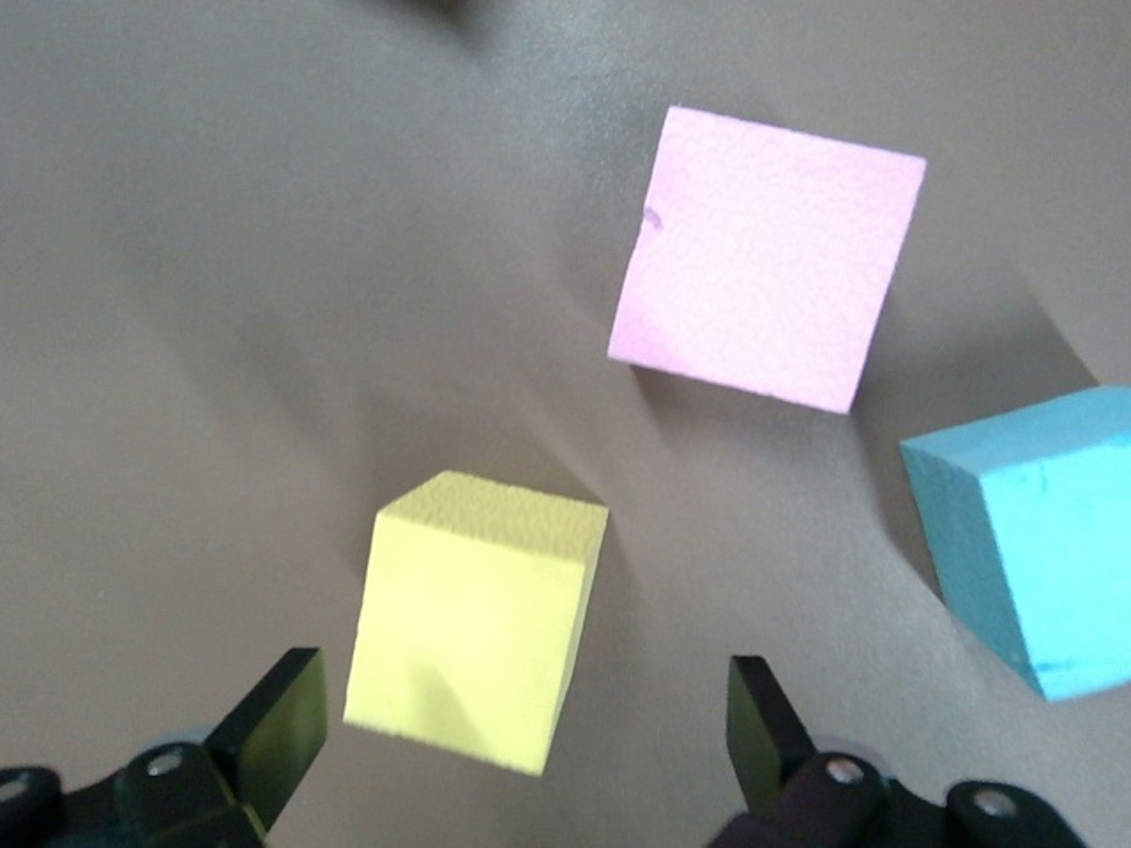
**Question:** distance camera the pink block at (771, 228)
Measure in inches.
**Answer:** Approximately 6.2 in.

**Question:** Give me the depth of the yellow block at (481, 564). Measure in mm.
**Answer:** The depth is 181 mm.

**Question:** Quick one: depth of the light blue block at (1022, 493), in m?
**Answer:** 0.161 m, roughly.

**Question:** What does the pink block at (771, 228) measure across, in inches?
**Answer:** It's about 2.3 in across.

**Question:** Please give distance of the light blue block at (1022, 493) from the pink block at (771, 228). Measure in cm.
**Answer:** roughly 8.7 cm

